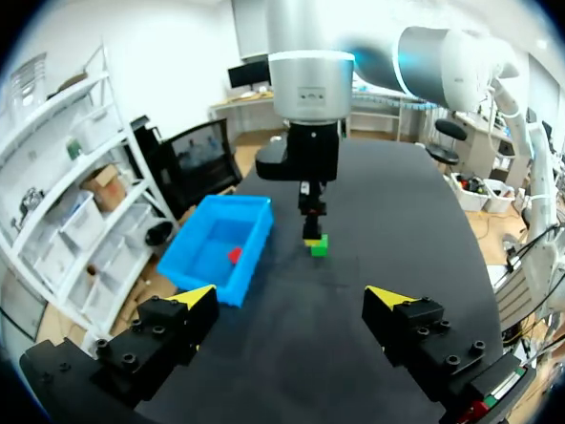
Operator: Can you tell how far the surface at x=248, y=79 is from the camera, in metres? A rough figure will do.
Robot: 2.56 metres
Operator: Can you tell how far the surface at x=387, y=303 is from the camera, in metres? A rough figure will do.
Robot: 0.08 metres
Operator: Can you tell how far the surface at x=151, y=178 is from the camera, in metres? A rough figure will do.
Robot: 1.24 metres
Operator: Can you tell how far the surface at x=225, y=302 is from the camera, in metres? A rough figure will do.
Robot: 0.32 metres
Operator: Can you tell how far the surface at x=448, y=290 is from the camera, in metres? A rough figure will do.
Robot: 0.26 metres
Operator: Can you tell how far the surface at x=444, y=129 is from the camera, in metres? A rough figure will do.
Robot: 1.16 metres
